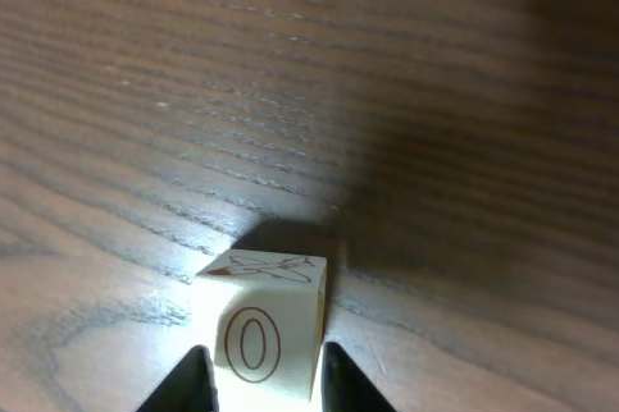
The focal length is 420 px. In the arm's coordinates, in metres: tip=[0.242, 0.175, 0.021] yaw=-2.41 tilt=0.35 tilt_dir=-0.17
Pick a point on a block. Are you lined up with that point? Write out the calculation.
Block: pixel (259, 288)
Where the gripper would land: (261, 375)
Error right in the image ≈ -0.002 m
Error up in the image ≈ 0.020 m
Image right, in the arm's axes = (cos(yaw), sin(yaw)) = (cos(-2.41), sin(-2.41)) = (-0.744, -0.668)
Image up, in the arm's axes = (-sin(yaw), cos(yaw)) = (0.668, -0.744)
Move = error right × image right + error up × image up = -0.002 × (-0.744, -0.668) + 0.020 × (0.668, -0.744) = (0.015, -0.014) m
New position = tip + move = (0.242, 0.175) + (0.015, -0.014) = (0.257, 0.161) m
Length of the move = √(0.015² + (-0.014)²) = 0.021 m
Lined up (within 0.02 m)? 0.021 ≥ 0.02, so no
